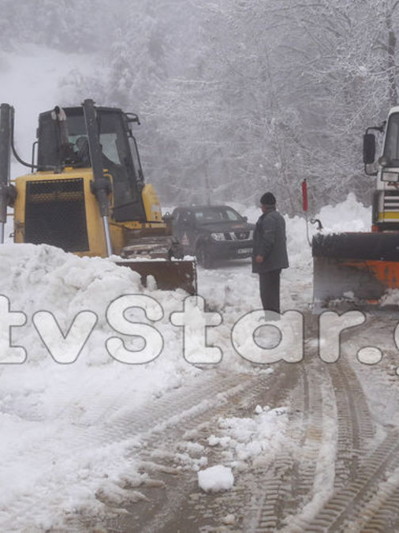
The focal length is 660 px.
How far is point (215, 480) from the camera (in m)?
3.488
